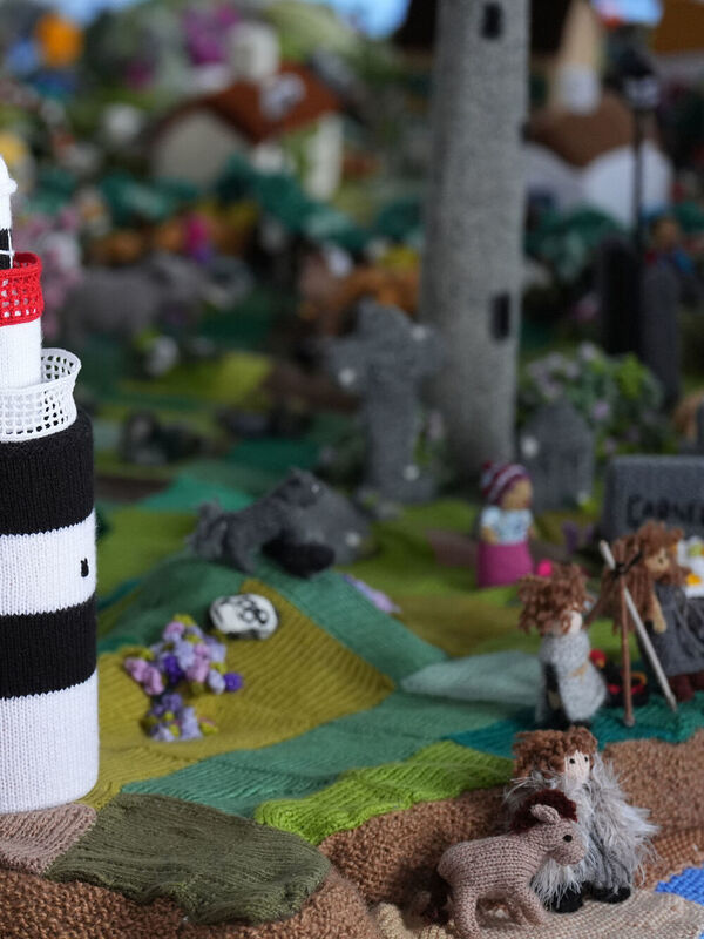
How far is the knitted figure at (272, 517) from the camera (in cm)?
274.0
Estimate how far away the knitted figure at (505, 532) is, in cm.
282.5
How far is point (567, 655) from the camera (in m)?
2.492
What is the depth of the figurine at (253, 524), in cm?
274.0
